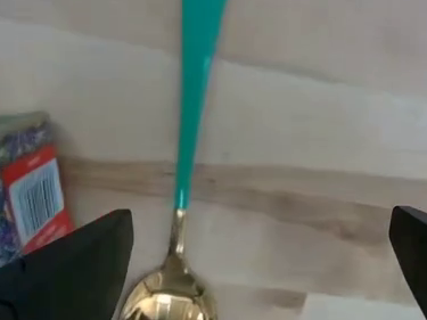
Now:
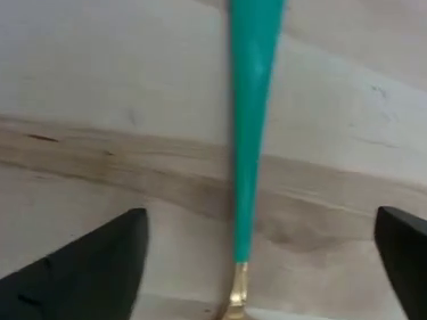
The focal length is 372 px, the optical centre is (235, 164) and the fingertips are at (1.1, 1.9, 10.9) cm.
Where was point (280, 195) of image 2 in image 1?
[341, 200]
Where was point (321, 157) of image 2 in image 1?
[367, 167]
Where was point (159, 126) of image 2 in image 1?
[247, 159]
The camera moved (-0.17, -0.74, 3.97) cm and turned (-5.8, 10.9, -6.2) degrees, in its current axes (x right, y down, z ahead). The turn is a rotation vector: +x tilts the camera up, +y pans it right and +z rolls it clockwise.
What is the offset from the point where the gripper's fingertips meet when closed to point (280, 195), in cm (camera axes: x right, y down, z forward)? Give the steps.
Same point in image 1: (341, 200)
Lens distortion: small
With the camera's turn undone = (341, 200) rotated by (5.8, -10.9, 6.2) degrees = (265, 169)
Shift in y = 169 - 195 = -26 px
Pixels from centre = 169 - 164 = 5 px
Depth = (focal length * move down - pixels from centre * move ahead) / shift = (372 * (-0.74) - 5 * 3.97) / (-26) = (-275.28 - 19.85) / (-26) = -295.13 / (-26) = 11.4 cm
Right of the camera = (x - centre x) * depth / focal length = (280 - 235) * 11.4 / 372 = 1.4 cm
Down from the camera = (y - centre y) * depth / focal length = (195 - 164) * 11.4 / 372 = 1.0 cm
From the fingertips = (right, down, depth) - fingertips = (1.4, 1.0, 11.4) - (1.1, 1.9, 10.9) = (0.3, -0.9, 0.5) cm
Between the fingers? maybe
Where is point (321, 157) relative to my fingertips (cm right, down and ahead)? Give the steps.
Same point in image 1: (367, 167)
Lens distortion: small
With the camera's turn undone = (367, 167) rotated by (5.8, -10.9, 6.2) degrees = (293, 140)
Shift in x = 293 - 321 = -28 px
Pixels from centre = 293 - 235 = 58 px
Depth = (focal length * move right - pixels from centre * move ahead) / shift = (372 * (-0.17) - 58 * 3.97) / (-28) = (-63.24 - 230.26) / (-28) = -293.5 / (-28) = 10.5 cm
Right of the camera = (x - centre x) * depth / focal length = (321 - 235) * 10.5 / 372 = 2.4 cm
Down from the camera = (y - centre y) * depth / focal length = (157 - 164) * 10.5 / 372 = -0.2 cm
From the fingertips = (right, down, depth) - fingertips = (2.4, -0.2, 10.5) - (1.1, 1.9, 10.9) = (1.3, -2.1, -0.4) cm
Between the fingers? no
